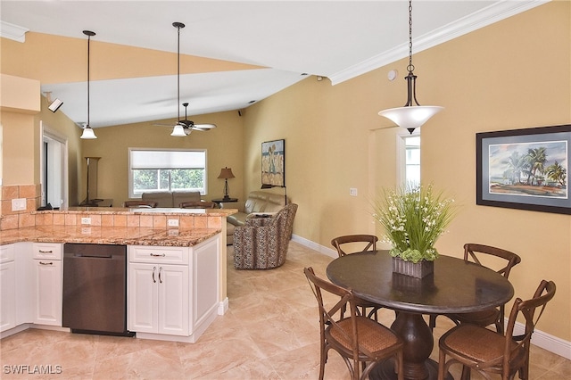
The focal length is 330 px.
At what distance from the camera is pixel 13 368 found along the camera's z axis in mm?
2451

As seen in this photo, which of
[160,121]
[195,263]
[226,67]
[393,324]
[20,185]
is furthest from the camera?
[160,121]

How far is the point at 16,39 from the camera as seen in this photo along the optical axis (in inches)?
135

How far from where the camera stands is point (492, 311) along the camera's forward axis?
7.66 feet

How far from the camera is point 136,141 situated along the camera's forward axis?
8.34 meters

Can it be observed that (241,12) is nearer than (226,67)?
Yes

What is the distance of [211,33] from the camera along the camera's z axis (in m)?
3.57

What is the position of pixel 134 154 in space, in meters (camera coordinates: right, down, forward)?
(-3.81, -0.89, 8.36)

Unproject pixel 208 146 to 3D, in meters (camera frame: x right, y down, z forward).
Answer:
(-2.11, -1.18, 9.06)

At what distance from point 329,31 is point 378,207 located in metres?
2.40

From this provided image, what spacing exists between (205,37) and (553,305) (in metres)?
4.19

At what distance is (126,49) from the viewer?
408 cm

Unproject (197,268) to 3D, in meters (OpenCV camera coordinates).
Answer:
(-0.77, 0.69, 2.90)

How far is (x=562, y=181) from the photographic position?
2623mm

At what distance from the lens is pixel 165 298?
2797 mm

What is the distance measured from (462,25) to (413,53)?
0.69 m

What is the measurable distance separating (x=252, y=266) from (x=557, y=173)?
3.80 meters

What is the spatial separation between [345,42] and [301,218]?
3.65 m

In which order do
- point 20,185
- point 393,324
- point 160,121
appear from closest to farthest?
point 393,324, point 20,185, point 160,121

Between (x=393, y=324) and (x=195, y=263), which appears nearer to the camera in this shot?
(x=393, y=324)

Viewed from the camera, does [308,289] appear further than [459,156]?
Yes

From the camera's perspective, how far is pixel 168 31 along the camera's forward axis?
3561mm

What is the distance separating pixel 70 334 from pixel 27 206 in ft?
4.76
